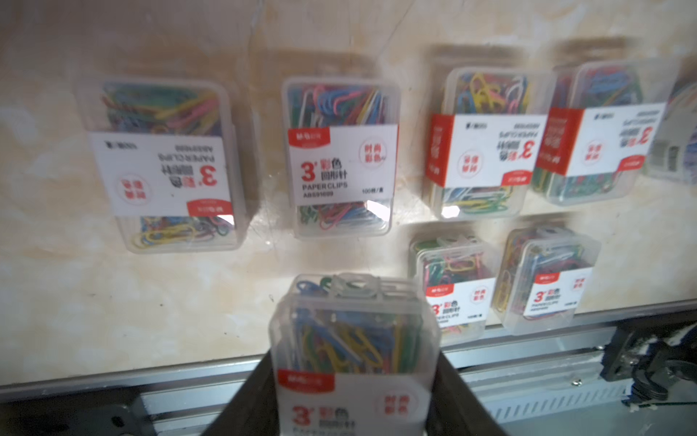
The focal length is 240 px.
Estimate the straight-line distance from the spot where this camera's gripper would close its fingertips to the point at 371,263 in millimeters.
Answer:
73

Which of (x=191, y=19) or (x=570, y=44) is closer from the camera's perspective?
(x=191, y=19)

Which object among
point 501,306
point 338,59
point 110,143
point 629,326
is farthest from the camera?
point 629,326

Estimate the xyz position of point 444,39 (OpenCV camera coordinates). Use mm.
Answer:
(46, -82, 122)

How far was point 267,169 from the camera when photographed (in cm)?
13.1

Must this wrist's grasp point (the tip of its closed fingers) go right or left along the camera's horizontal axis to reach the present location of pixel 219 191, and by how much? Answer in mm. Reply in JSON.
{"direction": "left", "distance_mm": 58}

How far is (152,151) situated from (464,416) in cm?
13.5

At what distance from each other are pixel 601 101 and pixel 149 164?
211mm

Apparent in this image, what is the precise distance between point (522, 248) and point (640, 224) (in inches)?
4.75

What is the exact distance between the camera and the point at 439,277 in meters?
0.147

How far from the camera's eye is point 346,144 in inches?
4.33

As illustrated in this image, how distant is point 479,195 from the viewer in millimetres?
133

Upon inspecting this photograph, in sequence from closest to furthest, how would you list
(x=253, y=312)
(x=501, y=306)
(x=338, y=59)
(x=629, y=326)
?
1. (x=338, y=59)
2. (x=253, y=312)
3. (x=501, y=306)
4. (x=629, y=326)

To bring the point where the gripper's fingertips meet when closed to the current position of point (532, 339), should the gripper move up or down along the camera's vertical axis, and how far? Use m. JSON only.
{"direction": "down", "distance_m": 0.055}

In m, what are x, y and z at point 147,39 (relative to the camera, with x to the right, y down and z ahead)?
(-0.087, -0.070, 0.104)

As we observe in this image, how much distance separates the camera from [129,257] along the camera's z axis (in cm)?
13.7

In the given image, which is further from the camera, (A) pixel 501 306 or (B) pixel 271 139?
(A) pixel 501 306

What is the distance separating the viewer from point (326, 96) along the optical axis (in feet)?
0.347

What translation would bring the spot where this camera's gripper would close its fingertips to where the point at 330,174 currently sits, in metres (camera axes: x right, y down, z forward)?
(-0.010, -0.068, 0.018)

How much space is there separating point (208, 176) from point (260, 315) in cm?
10.0

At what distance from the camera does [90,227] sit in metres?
0.128

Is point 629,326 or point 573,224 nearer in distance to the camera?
point 573,224

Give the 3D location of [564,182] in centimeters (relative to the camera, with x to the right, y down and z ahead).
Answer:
(12.0, -1.7, 13.9)

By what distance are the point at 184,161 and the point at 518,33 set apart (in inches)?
6.74

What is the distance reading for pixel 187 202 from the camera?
107 mm

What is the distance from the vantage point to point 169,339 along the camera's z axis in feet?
0.527

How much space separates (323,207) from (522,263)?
13.9 cm
